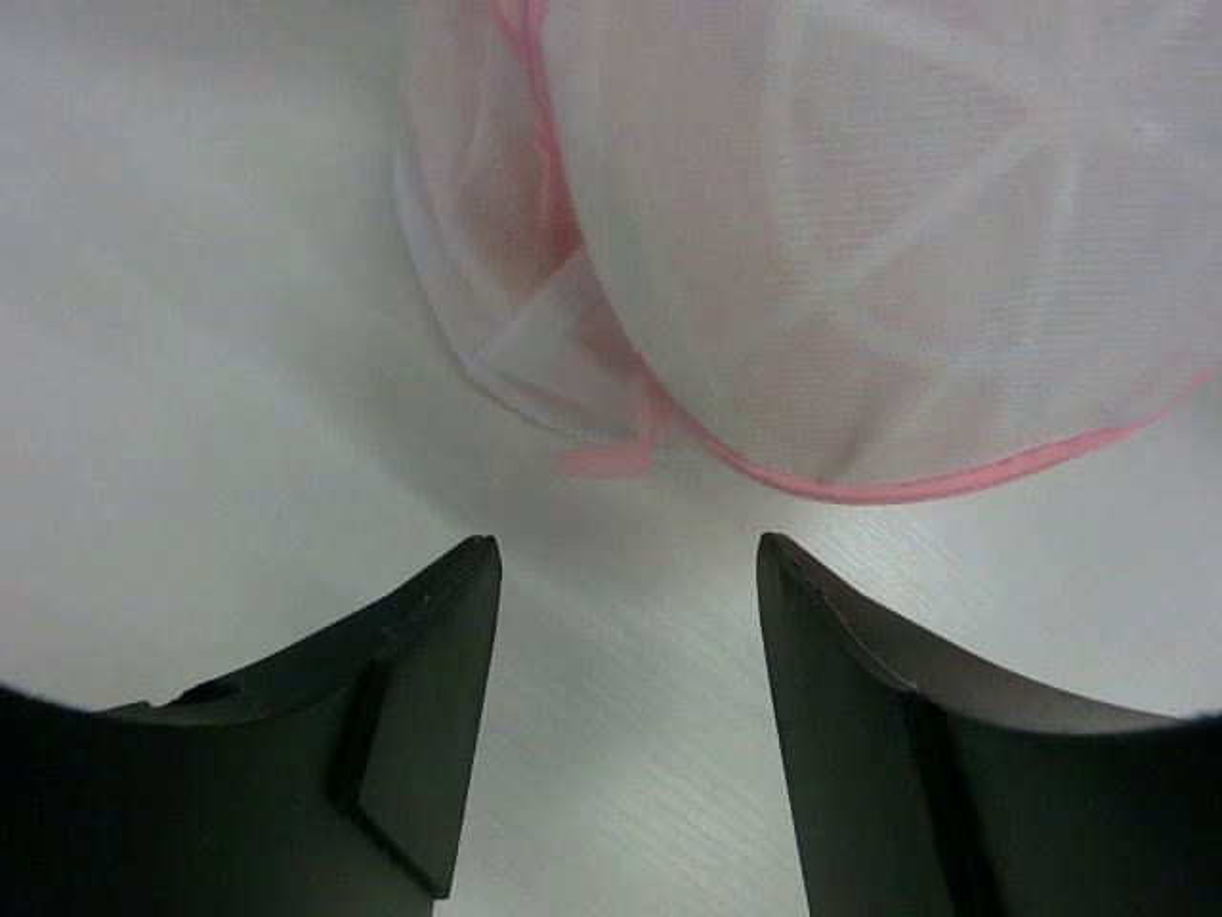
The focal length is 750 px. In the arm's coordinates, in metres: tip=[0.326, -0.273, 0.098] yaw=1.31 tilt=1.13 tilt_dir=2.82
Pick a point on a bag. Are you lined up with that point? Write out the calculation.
Bag: at (863, 249)
Going straight down, the gripper lands at: (594, 588)
Gap right in the picture ≈ 0.037 m
Gap up in the picture ≈ 0.048 m
Picture right, in the arm's axes = (cos(yaw), sin(yaw)) = (cos(1.31), sin(1.31)) = (0.258, 0.966)
Picture up, in the arm's axes = (-sin(yaw), cos(yaw)) = (-0.966, 0.258)
Move = gap right * picture right + gap up * picture up = 0.037 * (0.258, 0.966) + 0.048 * (-0.966, 0.258) = (-0.037, 0.048) m
Goal = tip + move = (0.326, -0.273) + (-0.037, 0.048) = (0.289, -0.225) m
Length of the move = sqrt((-0.037)^2 + 0.048^2) = 0.061 m
Lined up (within 0.02 m)? 0.061 >= 0.02, so no
